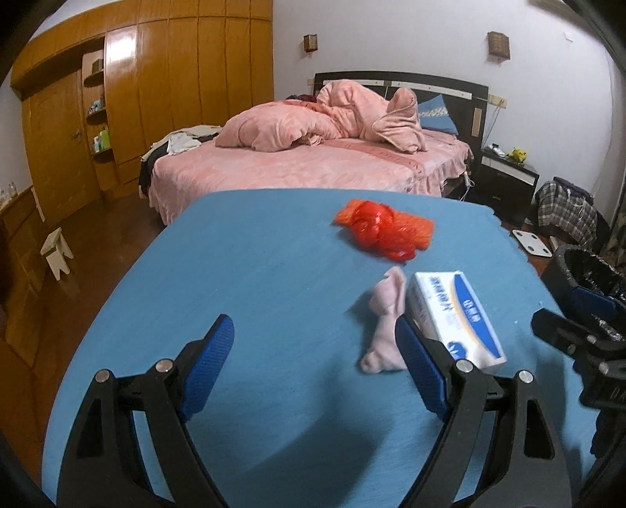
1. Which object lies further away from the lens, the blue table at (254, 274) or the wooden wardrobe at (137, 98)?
the wooden wardrobe
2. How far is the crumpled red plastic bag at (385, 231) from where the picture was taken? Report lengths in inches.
approx. 10.1 in
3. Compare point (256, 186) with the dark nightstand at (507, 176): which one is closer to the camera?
point (256, 186)
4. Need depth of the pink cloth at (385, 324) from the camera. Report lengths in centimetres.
approx. 16.5 cm
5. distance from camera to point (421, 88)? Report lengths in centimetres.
approx. 163.7 cm
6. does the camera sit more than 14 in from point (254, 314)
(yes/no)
no
